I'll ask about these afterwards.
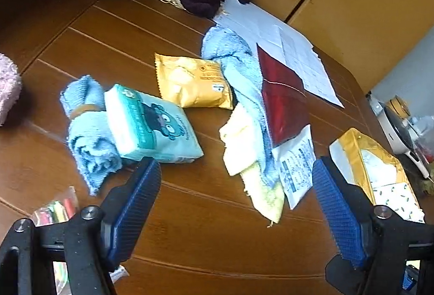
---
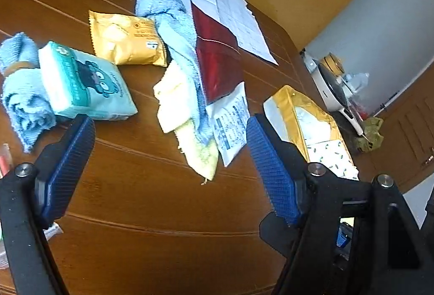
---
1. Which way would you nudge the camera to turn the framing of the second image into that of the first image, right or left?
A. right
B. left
B
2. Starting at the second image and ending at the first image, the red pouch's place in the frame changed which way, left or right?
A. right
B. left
A
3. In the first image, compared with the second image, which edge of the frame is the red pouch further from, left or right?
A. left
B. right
A
